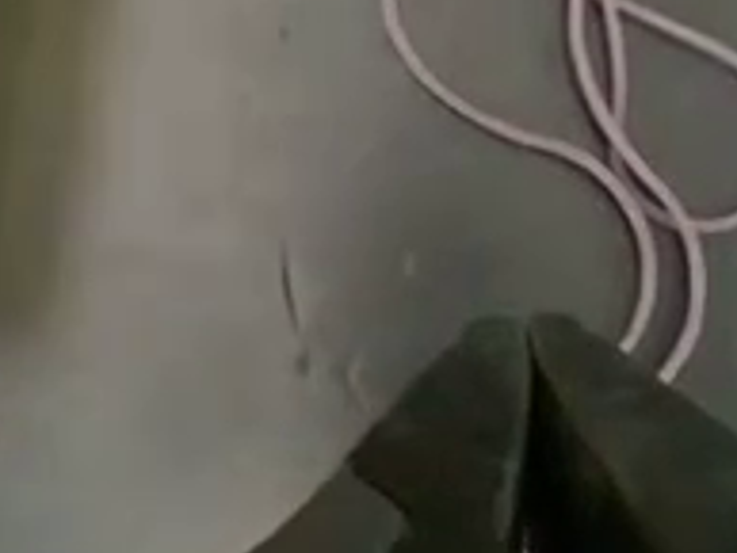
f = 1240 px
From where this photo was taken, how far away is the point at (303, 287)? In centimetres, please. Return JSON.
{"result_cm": 20.6}
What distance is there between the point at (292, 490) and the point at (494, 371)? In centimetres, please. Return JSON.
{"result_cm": 12.2}
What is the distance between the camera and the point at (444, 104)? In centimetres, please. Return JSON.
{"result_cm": 20.4}
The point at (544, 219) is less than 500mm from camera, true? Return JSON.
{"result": true}
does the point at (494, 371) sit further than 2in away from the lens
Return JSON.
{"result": true}
